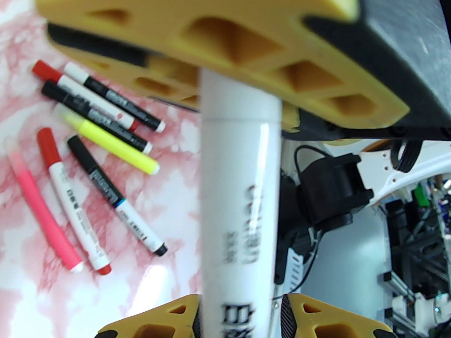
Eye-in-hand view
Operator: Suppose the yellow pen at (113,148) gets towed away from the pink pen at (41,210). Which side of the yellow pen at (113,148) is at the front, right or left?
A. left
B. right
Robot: B
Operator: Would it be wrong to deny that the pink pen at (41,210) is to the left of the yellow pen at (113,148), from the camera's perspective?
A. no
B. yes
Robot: B
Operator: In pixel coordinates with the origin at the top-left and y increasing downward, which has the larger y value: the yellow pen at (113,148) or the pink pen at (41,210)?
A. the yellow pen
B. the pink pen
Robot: B
